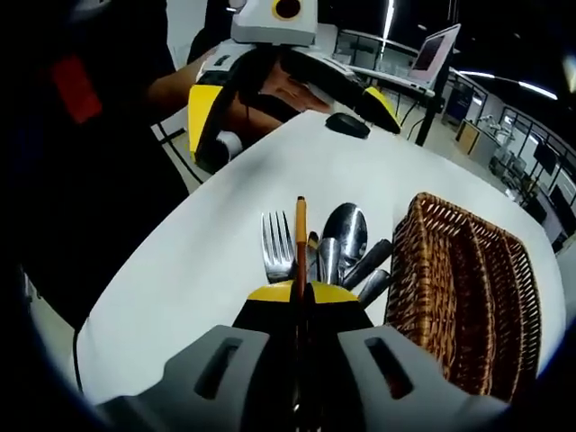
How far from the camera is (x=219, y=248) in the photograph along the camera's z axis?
153 millimetres

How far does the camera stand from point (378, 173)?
11.07 inches

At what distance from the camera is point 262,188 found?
0.718ft

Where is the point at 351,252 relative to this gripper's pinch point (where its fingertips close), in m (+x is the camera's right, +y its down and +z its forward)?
(0.035, -0.012, 0.029)

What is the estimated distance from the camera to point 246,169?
0.244m

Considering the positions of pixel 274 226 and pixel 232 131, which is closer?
pixel 274 226

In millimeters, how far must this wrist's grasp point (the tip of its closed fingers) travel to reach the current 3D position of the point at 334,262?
30

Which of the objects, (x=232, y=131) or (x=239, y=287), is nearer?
(x=239, y=287)

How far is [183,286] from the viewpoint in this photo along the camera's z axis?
0.121m

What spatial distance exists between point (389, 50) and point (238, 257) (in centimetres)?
611.1

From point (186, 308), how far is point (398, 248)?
0.625 feet

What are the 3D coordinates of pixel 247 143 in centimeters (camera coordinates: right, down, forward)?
(-13.9, -16.1, 49.7)

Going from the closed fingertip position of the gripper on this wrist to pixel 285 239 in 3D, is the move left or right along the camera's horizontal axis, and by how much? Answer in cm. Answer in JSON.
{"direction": "left", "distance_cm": 2.2}

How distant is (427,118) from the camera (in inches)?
20.04

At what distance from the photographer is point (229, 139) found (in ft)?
1.578

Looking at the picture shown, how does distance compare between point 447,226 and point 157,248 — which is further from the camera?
point 447,226

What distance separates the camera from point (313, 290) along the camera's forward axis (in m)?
0.098

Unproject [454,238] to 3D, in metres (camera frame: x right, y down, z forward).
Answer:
(0.190, 0.044, 0.171)

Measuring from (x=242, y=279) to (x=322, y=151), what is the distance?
23.7 cm

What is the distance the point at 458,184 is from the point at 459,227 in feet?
0.760

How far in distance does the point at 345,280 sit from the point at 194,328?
124 millimetres

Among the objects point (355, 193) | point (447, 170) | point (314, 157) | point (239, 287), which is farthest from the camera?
point (447, 170)

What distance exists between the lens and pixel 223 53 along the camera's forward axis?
0.114m

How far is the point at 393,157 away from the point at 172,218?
1.246 ft

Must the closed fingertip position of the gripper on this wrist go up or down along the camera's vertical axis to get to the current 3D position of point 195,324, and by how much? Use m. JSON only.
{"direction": "down", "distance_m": 0.033}

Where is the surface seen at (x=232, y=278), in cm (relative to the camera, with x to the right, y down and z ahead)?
(-5.2, 6.1, 13.5)

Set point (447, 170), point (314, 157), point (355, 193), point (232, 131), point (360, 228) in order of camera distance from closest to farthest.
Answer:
1. point (360, 228)
2. point (355, 193)
3. point (314, 157)
4. point (447, 170)
5. point (232, 131)
